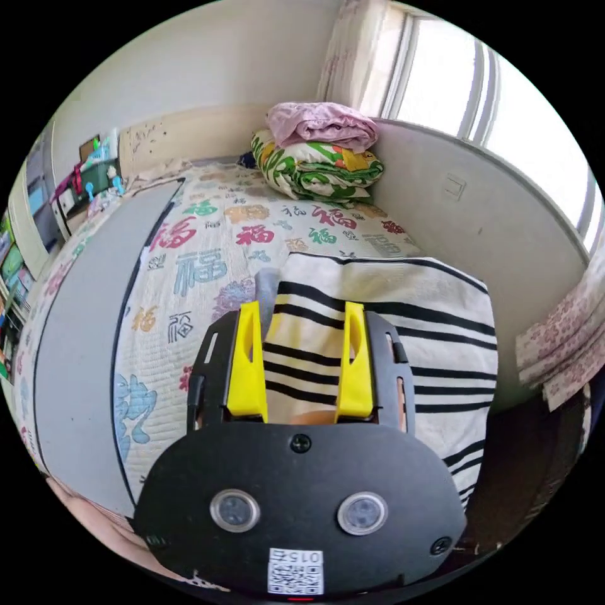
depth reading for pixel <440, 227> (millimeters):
908
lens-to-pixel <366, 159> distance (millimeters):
1108
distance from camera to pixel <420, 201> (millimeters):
992
